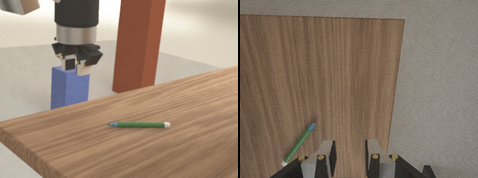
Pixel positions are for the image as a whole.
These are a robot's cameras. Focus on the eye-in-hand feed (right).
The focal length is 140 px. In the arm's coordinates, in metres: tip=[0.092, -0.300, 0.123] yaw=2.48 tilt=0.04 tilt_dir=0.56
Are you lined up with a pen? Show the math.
Pen: at (298, 144)
Going straight down, the gripper lands at: (354, 104)
Offset right in the image: about -0.098 m
Offset up in the image: about -0.070 m
Image right, in the arm's axes = (cos(yaw), sin(yaw)) = (cos(2.48), sin(2.48)) = (-0.789, 0.614)
Image up, in the arm's axes = (-sin(yaw), cos(yaw)) = (-0.614, -0.789)
Move = offset right * image right + offset up * image up = -0.098 * (-0.789, 0.614) + (-0.070) * (-0.614, -0.789) = (0.120, -0.005) m
New position = tip + move = (0.092, -0.300) + (0.120, -0.005) = (0.212, -0.305) m
Distance to move = sqrt(0.120^2 + (-0.005)^2) = 0.120 m
Lined up (within 0.02 m)? 0.120 >= 0.02, so no
